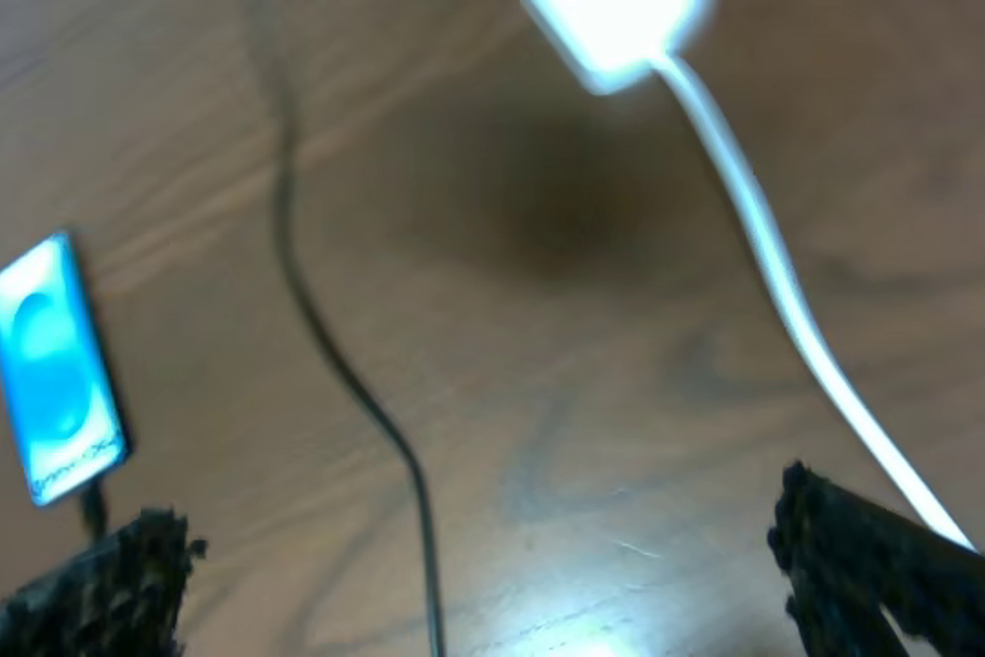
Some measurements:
Input: How far the fingers are from the phone? Say it as you would aloud.
Output: Three hundred fifty-two millimetres
